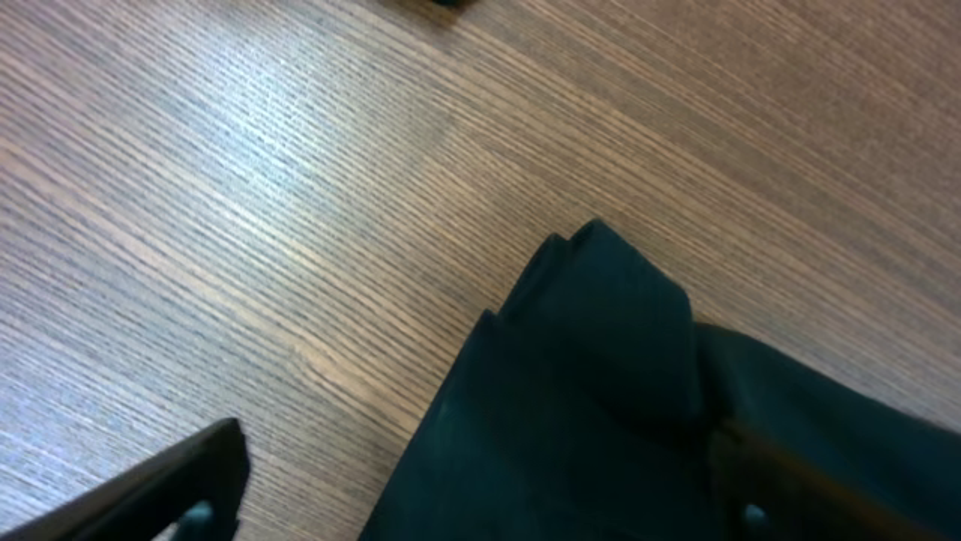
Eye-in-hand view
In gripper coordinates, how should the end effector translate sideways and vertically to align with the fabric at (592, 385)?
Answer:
right 3.9 cm, then down 3.6 cm
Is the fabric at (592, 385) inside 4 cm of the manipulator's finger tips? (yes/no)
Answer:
no
